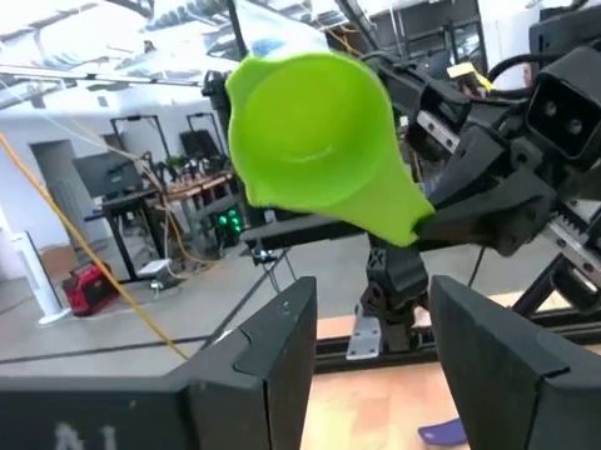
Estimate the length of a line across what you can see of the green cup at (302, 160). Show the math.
True size: about 7.1 cm
Edge pixels: (245, 184), (392, 125)
Size in the image = sqrt((392 - 245)^2 + (184 - 125)^2) = 158 px
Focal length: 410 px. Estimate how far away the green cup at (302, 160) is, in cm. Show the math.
Distance = focal length * true size / size in the image = 410 * 7.1 / 158 = 18.4 cm
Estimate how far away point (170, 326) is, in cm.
303.4
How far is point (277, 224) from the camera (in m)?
1.061
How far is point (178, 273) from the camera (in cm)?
410.7
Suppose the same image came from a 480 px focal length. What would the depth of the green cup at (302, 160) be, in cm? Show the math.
Distance = focal length * true size / size in the image = 480 * 7.1 / 158 = 21.6 cm
